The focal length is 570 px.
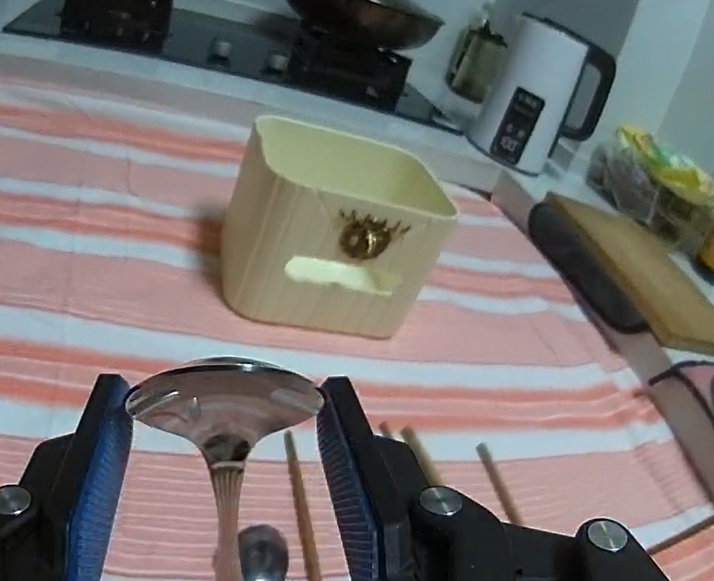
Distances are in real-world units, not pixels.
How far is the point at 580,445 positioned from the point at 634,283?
25.0 cm

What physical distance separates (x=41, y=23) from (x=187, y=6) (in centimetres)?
46.2

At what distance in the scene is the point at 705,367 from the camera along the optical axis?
1.838ft

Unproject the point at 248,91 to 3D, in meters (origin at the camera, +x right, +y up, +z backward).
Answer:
(-0.141, 0.271, -0.736)

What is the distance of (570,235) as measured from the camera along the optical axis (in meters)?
0.72

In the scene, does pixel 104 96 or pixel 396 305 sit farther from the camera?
pixel 104 96

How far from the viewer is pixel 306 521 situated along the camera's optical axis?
0.31m

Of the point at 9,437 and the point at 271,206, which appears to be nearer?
the point at 9,437

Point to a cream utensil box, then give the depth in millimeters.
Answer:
(338, 226), 409 millimeters

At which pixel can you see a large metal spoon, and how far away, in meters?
(222, 407), 0.098 meters

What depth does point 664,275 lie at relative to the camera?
0.71 metres

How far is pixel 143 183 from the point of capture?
1.771ft

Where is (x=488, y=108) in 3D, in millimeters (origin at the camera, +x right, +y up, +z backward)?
(224, 286, -887)

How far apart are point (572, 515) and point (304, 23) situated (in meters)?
0.96

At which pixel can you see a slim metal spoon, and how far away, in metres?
(267, 559), 0.266 metres

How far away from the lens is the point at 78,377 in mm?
326

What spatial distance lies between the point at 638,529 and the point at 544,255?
428 mm

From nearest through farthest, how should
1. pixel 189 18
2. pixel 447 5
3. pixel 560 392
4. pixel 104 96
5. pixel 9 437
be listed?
pixel 9 437 → pixel 560 392 → pixel 104 96 → pixel 189 18 → pixel 447 5

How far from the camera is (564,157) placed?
104.4 centimetres

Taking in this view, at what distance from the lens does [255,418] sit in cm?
10.0
